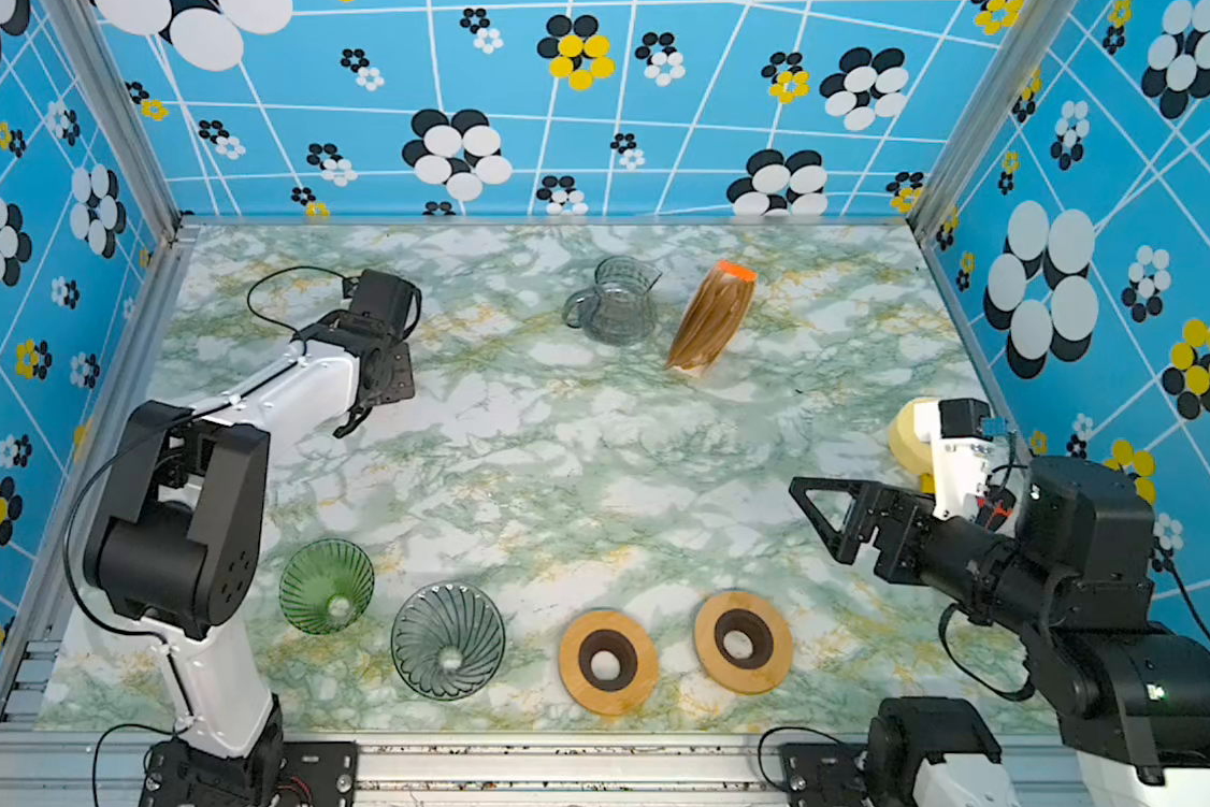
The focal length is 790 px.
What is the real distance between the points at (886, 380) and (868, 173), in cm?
34.1
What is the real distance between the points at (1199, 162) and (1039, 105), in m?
0.256
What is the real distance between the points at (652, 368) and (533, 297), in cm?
20.1
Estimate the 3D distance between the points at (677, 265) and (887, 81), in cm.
37.6
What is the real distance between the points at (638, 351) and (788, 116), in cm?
40.1
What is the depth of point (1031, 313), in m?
1.032
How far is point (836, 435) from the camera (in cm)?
99.0
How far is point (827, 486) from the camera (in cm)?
62.6
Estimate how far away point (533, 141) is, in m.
1.170
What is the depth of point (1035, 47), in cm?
99.1
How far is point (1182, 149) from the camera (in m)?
0.802
